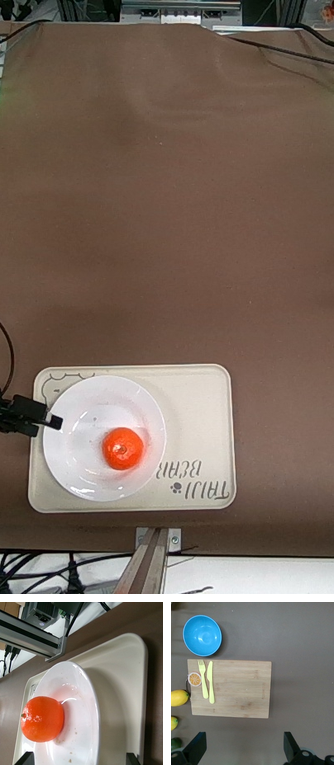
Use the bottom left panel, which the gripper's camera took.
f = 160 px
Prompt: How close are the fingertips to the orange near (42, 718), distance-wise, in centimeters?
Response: 9.5 cm

